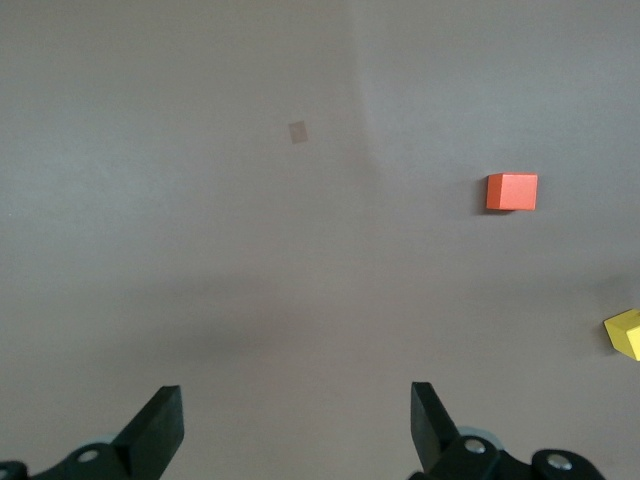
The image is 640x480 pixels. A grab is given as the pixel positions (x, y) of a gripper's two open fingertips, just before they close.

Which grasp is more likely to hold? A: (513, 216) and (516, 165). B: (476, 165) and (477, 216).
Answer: A

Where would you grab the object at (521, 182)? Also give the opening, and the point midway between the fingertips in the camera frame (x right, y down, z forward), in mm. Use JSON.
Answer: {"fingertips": [[491, 214], [529, 172]], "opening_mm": 78, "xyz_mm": [267, -73, 552]}

